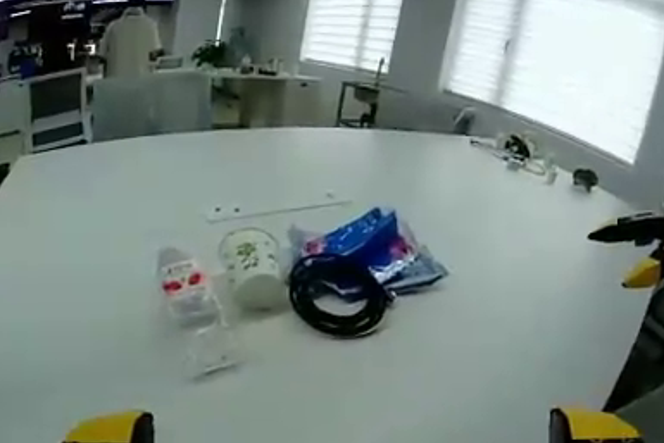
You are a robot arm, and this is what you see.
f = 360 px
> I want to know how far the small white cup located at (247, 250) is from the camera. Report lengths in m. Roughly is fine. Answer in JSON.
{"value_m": 0.40}
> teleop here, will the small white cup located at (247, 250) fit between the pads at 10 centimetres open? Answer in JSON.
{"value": true}
